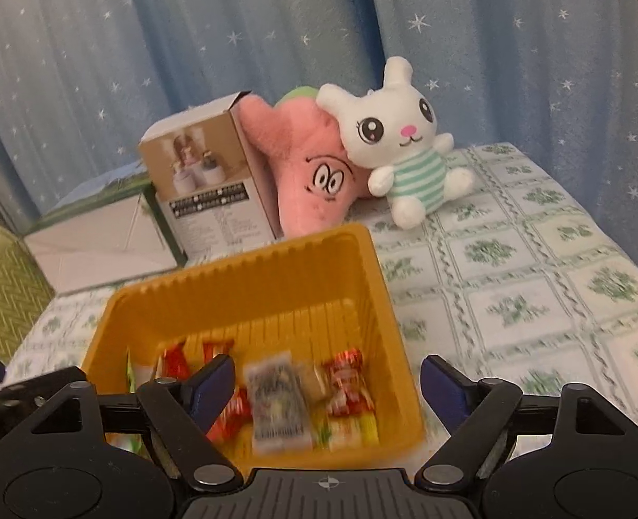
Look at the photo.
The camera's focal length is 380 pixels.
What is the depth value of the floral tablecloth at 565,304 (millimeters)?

The depth of the floral tablecloth at 565,304 is 289 mm.

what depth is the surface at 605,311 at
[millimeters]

Measured from the camera, the surface at 605,311 is 267 mm away.

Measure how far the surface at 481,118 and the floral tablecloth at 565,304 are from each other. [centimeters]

distance from the surface at 481,118 to the floral tablecloth at 565,304 is roughly 39.1 cm

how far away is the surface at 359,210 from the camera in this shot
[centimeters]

The estimated depth of the surface at 359,210 from the camera is 50.9 cm.

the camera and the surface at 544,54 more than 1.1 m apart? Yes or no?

no

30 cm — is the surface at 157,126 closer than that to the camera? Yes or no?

no

